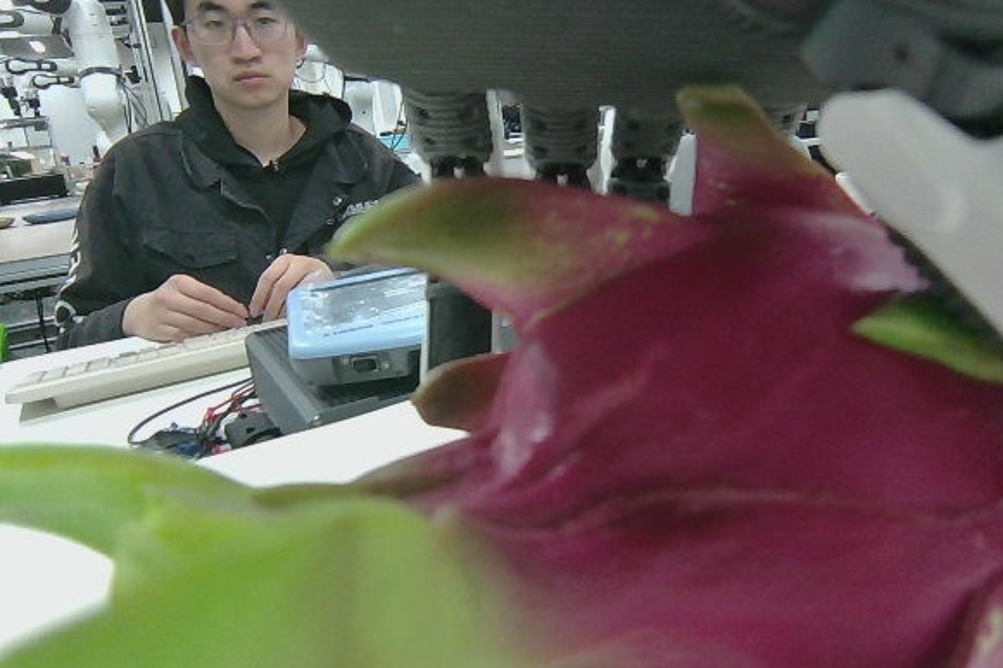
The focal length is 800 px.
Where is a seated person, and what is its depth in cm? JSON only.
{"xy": [227, 187], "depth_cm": 116.7}
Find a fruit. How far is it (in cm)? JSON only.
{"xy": [777, 482], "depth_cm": 9.1}
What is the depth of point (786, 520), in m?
0.09
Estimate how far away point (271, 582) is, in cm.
8.4
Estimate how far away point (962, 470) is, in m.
0.09
